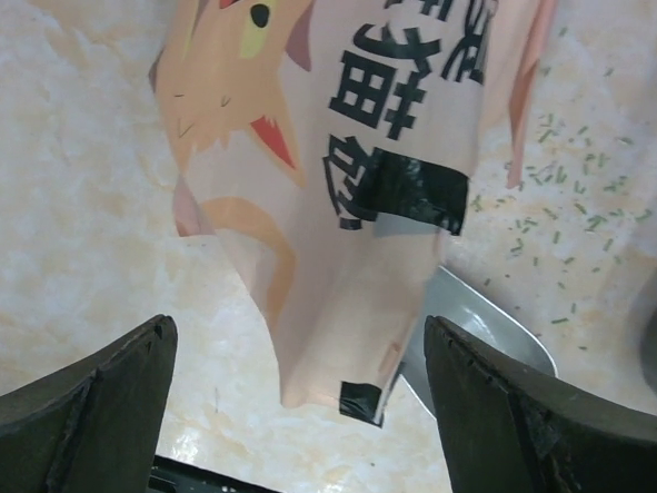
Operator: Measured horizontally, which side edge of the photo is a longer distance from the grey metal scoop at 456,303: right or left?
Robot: Left.
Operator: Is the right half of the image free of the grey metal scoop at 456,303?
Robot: No.
